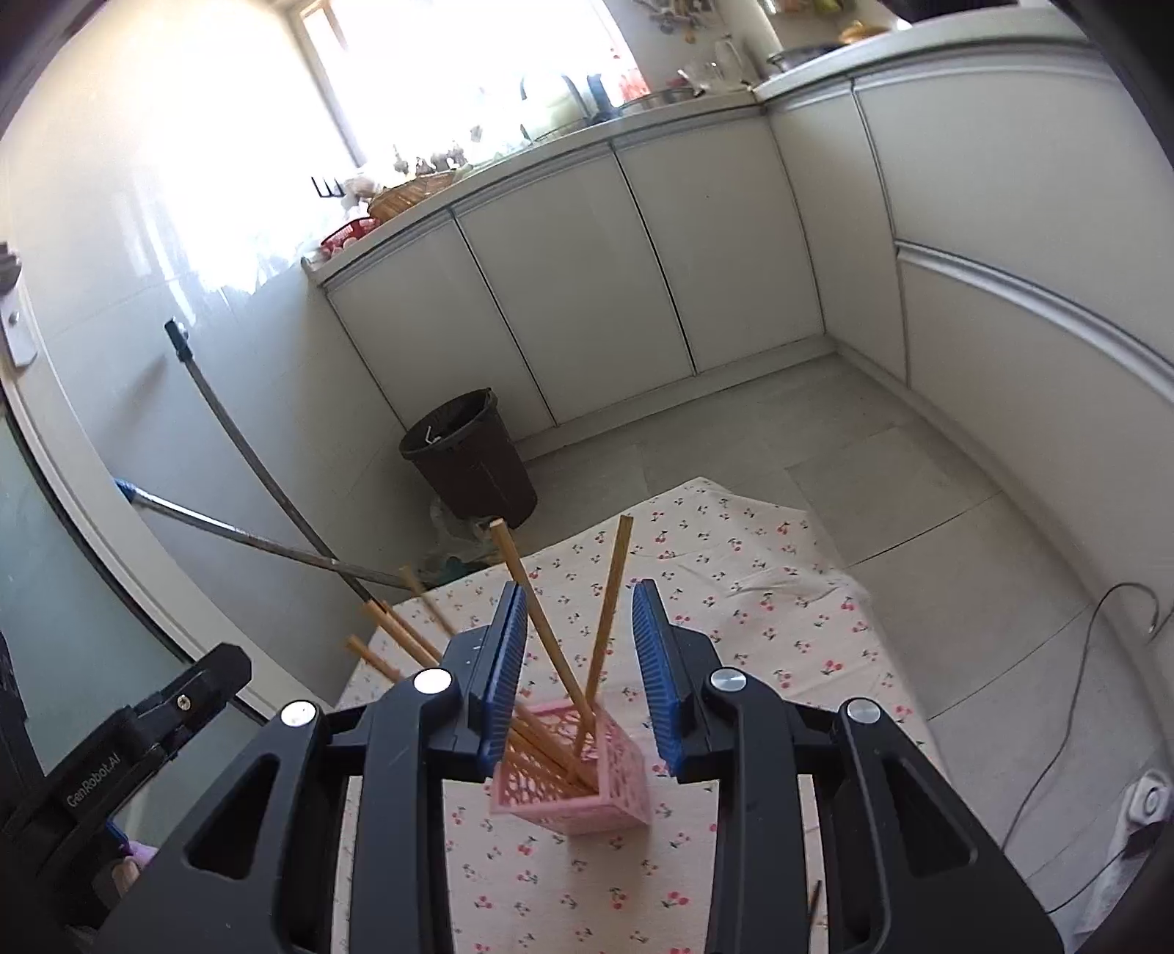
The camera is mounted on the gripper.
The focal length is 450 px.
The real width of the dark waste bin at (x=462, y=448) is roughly 215mm.
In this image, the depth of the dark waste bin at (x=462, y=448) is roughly 939mm.
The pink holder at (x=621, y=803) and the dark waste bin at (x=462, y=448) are 812mm apart.
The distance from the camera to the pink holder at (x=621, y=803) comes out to 225mm.
